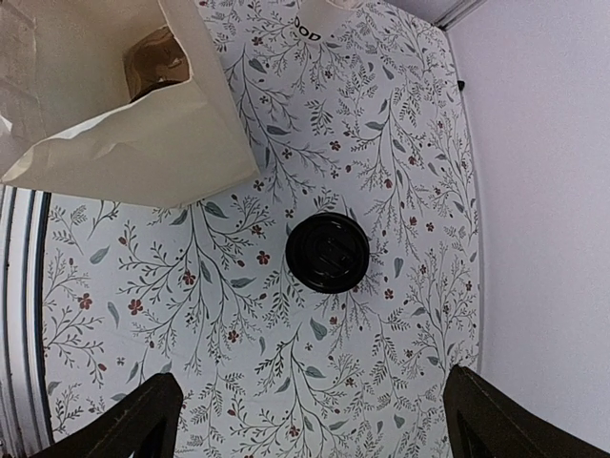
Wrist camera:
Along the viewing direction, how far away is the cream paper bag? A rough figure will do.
About 17 centimeters.

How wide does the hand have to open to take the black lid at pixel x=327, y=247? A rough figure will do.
About 9 centimeters.

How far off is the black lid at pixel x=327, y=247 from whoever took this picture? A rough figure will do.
About 36 centimeters.

